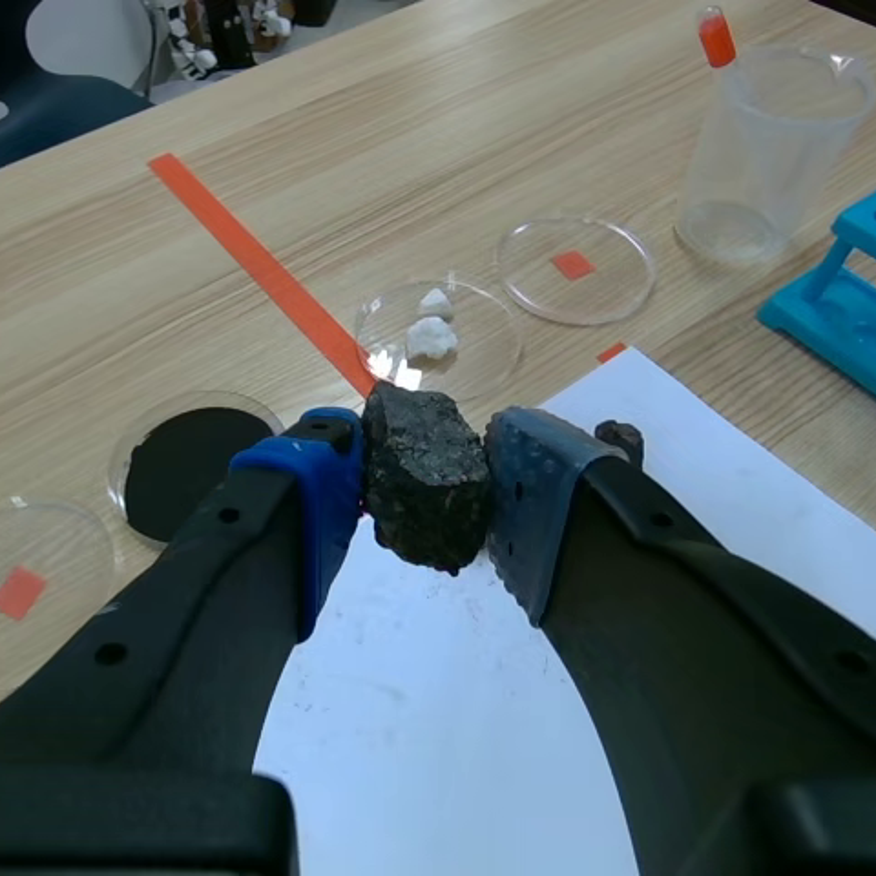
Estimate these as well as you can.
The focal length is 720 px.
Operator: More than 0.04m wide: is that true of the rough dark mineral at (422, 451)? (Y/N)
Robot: N
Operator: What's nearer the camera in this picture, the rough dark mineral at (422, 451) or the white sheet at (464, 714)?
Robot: The rough dark mineral
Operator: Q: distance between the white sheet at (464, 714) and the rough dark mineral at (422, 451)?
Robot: 0.175m
